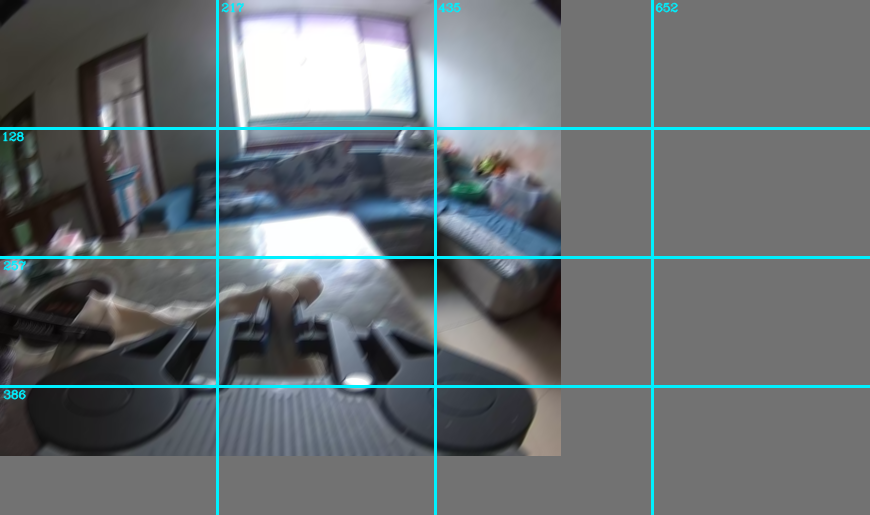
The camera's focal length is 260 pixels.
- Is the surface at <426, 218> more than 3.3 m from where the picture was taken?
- no
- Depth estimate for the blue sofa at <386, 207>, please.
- about 1.70 m
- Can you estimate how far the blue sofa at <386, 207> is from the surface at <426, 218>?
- about 0.30 m
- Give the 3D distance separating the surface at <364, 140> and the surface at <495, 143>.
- about 1.27 m
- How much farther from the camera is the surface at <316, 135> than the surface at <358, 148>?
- about 0.55 m
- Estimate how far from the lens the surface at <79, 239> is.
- about 0.62 m
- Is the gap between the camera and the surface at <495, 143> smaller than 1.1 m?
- no
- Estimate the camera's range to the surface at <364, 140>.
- about 2.30 m
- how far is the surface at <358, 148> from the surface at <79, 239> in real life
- about 2.10 m
